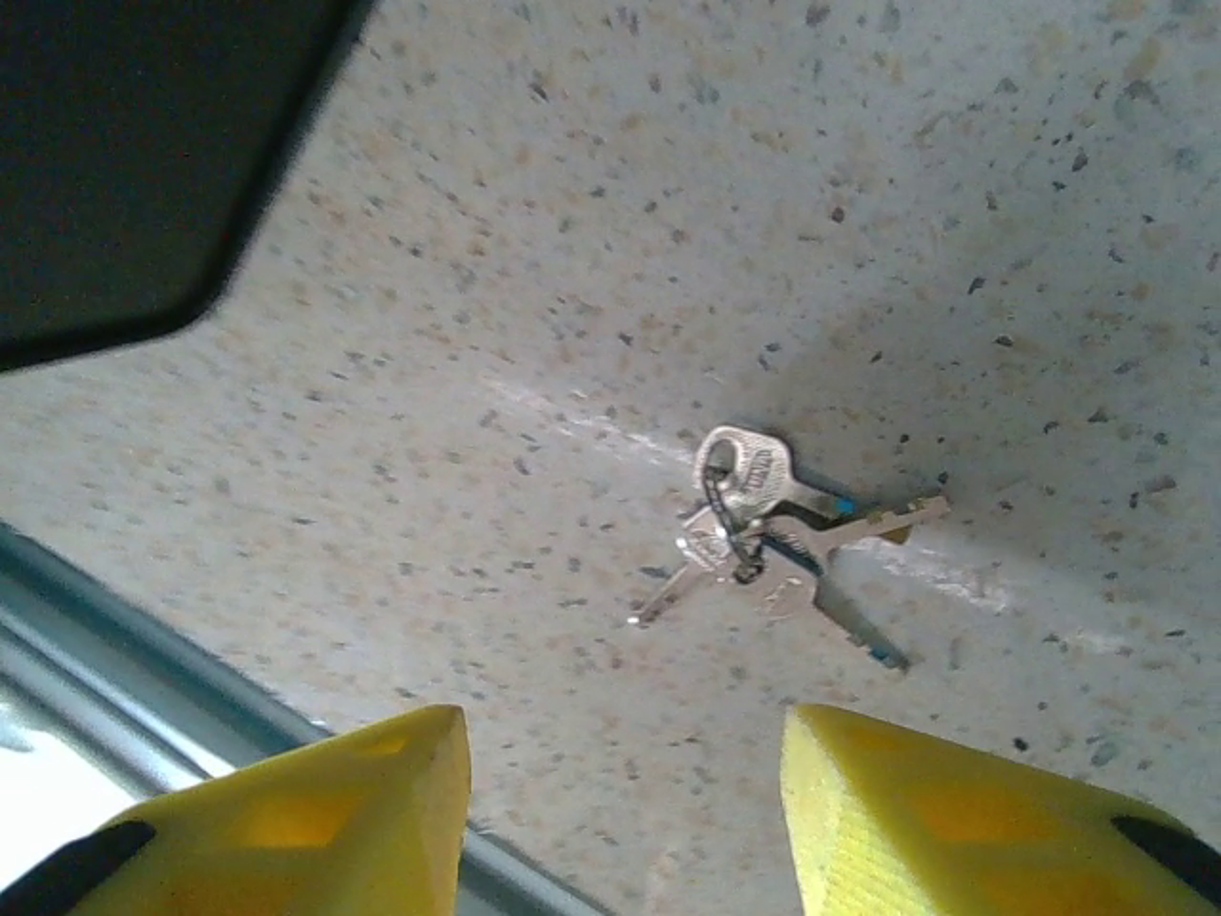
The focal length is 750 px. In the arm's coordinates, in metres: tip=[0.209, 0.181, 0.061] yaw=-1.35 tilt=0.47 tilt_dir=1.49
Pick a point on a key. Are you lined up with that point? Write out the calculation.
Key: at (764, 512)
Where the gripper would land: (746, 573)
Gap right in the image: about 0.003 m
Gap up in the image: about 0.013 m
Image right, in the arm's axes = (cos(yaw), sin(yaw)) = (cos(-1.35), sin(-1.35)) = (0.219, -0.976)
Image up, in the arm's axes = (-sin(yaw), cos(yaw)) = (0.976, 0.219)
Move = gap right * image right + gap up * image up = 0.003 * (0.219, -0.976) + 0.013 * (0.976, 0.219) = (0.013, 0.000) m
New position = tip + move = (0.209, 0.181) + (0.013, 0.000) = (0.222, 0.181) m
Length of the move = sqrt(0.013^2 + 0.000^2) = 0.013 m
Lined up (within 0.02 m)? 0.013 < 0.02, so yes
